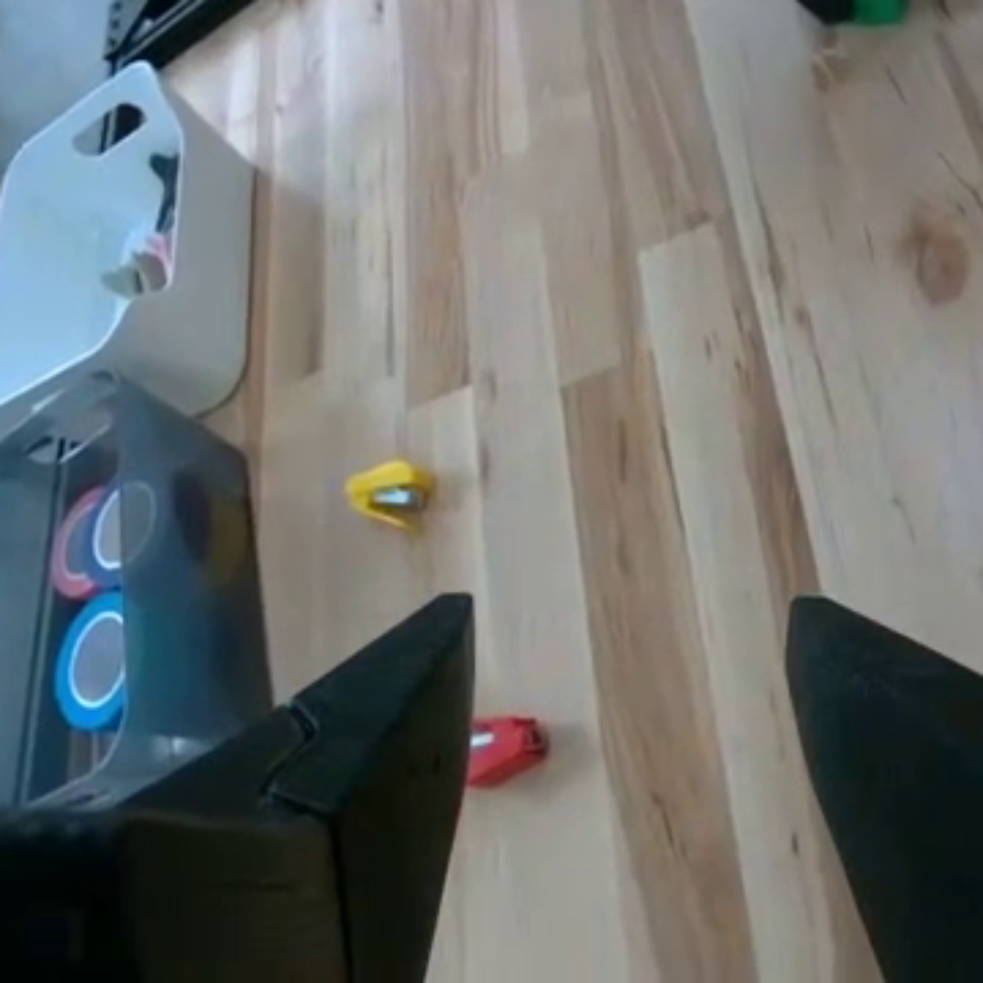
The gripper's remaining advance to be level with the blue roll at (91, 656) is twenty-five centimetres.
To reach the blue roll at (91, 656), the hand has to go left.
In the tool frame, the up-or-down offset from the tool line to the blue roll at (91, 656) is fifteen centimetres down.
